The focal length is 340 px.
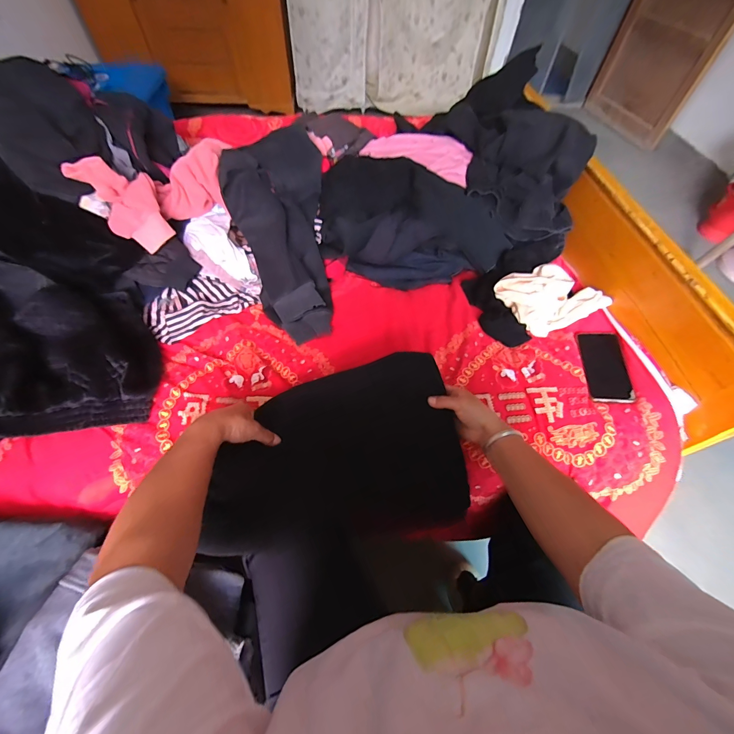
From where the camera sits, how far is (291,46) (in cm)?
195.4

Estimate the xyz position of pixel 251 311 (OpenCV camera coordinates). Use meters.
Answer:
(-0.268, -0.129, 0.775)

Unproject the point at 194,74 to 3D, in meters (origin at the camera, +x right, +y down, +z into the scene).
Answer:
(-1.035, -1.749, 2.005)

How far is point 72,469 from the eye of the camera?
0.530 metres

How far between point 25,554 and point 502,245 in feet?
3.369

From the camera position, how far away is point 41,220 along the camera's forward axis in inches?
25.54

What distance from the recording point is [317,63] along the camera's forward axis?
79.24 inches

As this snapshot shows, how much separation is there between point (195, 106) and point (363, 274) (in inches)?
86.58

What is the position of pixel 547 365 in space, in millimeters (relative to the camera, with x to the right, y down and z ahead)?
(356, -3, 662)

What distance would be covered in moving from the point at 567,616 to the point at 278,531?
373mm

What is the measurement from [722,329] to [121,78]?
7.583ft

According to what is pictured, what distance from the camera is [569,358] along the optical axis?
2.195 ft

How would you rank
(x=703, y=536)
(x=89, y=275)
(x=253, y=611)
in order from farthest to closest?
(x=703, y=536), (x=89, y=275), (x=253, y=611)

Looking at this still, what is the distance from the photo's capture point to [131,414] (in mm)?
567

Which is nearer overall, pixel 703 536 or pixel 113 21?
pixel 703 536

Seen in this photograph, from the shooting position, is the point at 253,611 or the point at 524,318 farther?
the point at 524,318

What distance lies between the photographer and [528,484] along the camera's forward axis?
1.461 ft

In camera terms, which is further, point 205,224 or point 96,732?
point 205,224

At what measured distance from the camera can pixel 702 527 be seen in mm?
1077

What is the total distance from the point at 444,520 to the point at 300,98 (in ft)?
8.569

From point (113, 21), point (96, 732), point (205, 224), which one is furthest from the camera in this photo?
point (113, 21)

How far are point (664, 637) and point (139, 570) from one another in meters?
0.386

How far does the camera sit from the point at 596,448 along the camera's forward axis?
0.568 m
